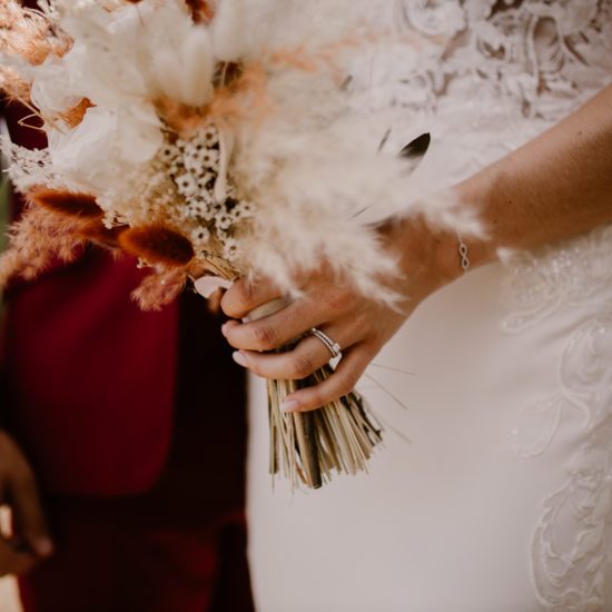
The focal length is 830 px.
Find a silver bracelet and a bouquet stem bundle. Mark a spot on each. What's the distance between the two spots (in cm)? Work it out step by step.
Silver bracelet: pixel (463, 254), depth: about 59.1 cm
Bouquet stem bundle: pixel (319, 435), depth: about 61.6 cm
Offset across the image: about 16.7 cm
Depth offset = 61.6 - 59.1 = 2.5 cm
Straight-line distance = sqrt(offset across the image^2 + depth offset^2) = sqrt(16.7^2 + 2.5^2) = 16.9 cm
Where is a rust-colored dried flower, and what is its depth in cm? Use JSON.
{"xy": [157, 245], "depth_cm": 48.6}
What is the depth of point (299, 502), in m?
0.737
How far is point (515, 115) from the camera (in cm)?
62.5
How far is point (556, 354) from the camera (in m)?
0.628
